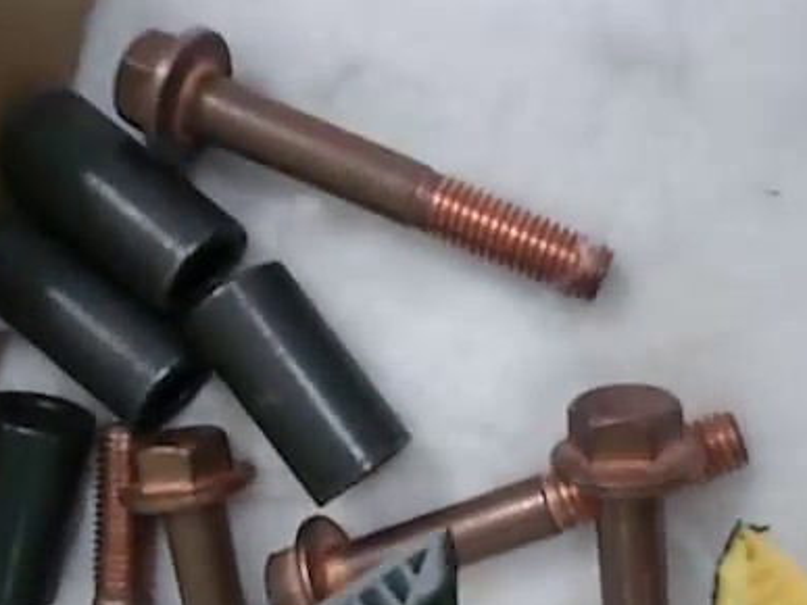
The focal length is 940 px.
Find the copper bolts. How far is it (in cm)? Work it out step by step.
Location: (357, 157)
Edge pixels: (119, 63), (592, 238)
Span in pixels = √((592 − 119)² + (238 − 63)²) = 504 px
Physical span ≈ 7.7 cm
Distance = focal length × physical span ÷ span in pixels = 940 × 7.7 ÷ 504 = 14.4 cm
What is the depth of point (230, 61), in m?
0.15
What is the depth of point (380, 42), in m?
0.16
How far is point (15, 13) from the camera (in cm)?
14.1
